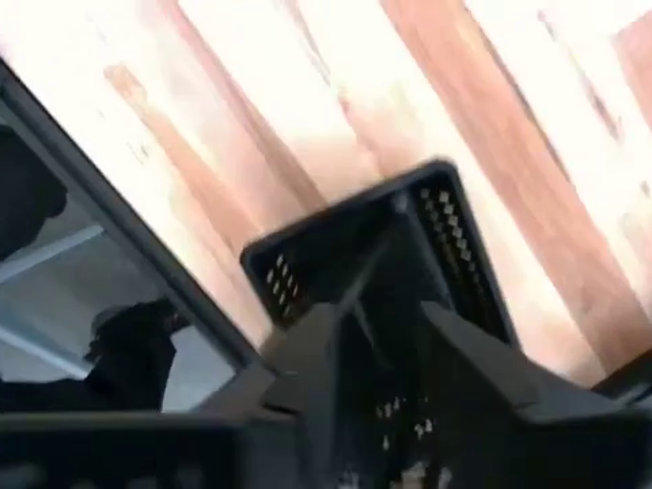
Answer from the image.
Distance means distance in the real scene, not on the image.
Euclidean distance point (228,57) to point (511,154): 6.8 inches
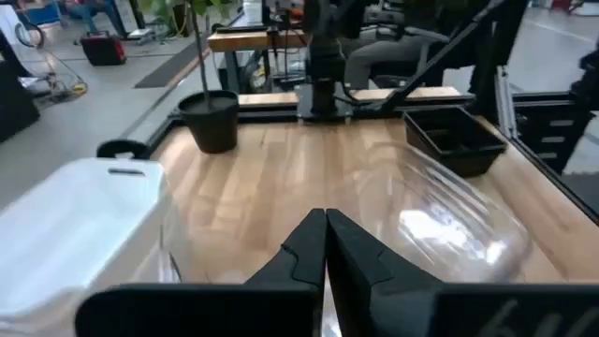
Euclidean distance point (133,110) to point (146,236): 124.1 inches
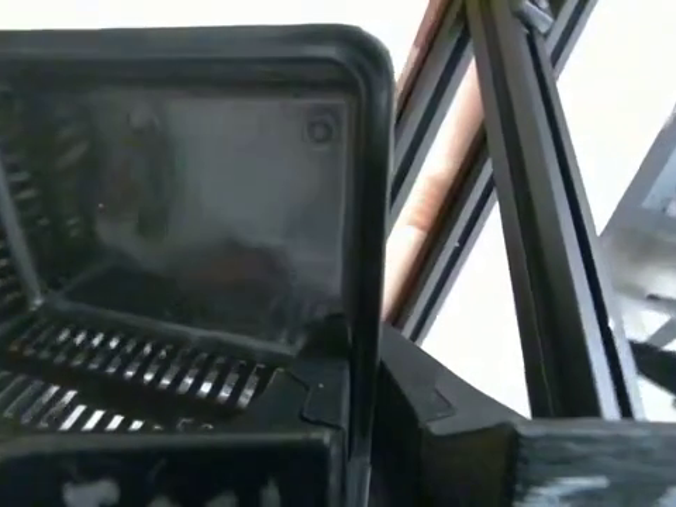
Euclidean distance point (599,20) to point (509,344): 8.3 inches
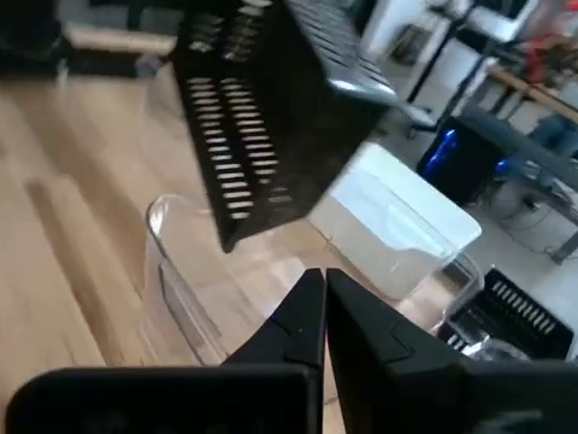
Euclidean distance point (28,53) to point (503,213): 122.0 inches
